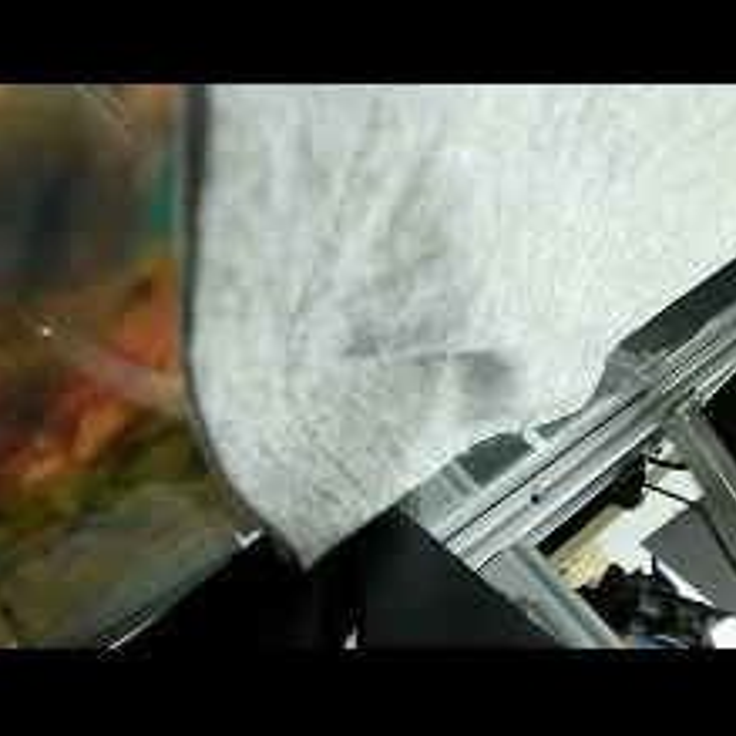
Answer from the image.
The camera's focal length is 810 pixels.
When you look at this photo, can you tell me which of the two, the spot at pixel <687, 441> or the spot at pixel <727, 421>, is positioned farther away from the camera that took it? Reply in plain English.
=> Depth comparison of the spot at pixel <687, 441> and the spot at pixel <727, 421>: the farther is the spot at pixel <727, 421>.
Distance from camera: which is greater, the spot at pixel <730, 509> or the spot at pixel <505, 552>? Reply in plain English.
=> Between the spot at pixel <730, 509> and the spot at pixel <505, 552>, the more distant from the lens is the spot at pixel <730, 509>.
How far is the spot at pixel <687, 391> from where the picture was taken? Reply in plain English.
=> Looking through the camera, the spot at pixel <687, 391> is about 53.8 cm away.
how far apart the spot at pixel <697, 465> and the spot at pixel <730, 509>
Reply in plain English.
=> From the spot at pixel <697, 465> to the spot at pixel <730, 509> it is 3.3 cm.
